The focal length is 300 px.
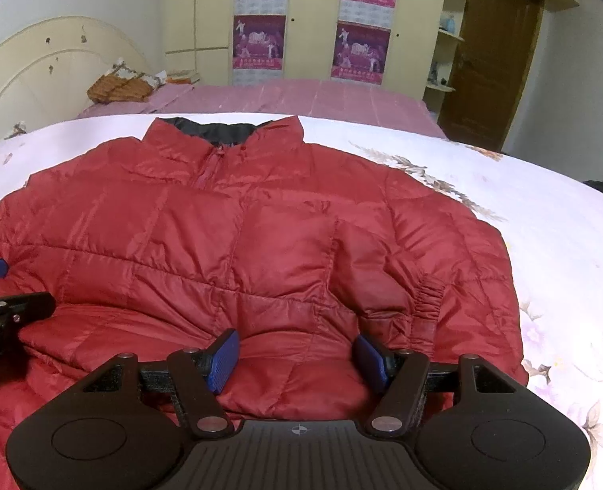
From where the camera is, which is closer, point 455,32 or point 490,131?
point 455,32

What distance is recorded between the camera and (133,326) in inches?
5.50

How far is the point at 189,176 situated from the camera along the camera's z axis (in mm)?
244

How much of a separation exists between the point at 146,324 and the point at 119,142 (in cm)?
23.9

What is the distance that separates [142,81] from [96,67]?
0.315m

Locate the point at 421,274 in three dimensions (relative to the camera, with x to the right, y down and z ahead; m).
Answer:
(0.070, 0.017, 0.164)

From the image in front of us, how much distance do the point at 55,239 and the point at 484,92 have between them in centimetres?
322.2

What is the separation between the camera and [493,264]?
7.80 inches

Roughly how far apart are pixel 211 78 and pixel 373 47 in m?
1.255

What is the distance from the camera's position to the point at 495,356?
138 millimetres

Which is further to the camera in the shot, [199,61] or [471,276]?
[199,61]

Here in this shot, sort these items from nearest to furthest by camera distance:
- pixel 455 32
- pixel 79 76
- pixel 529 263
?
pixel 529 263, pixel 79 76, pixel 455 32

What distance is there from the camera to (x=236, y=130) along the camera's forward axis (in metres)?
0.323

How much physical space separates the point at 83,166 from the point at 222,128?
0.168 meters

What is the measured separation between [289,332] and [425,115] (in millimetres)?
1557

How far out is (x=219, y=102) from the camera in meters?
1.330

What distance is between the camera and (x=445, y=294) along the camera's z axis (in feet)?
0.567

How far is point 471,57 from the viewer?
6.581ft

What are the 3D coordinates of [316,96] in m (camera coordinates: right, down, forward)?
(0.075, -0.763, 1.387)

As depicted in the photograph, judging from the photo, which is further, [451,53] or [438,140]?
[451,53]

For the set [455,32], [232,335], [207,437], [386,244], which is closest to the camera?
[207,437]

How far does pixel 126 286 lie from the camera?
150 mm

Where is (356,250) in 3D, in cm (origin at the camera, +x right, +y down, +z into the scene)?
(3.2, 0.3, 17.0)
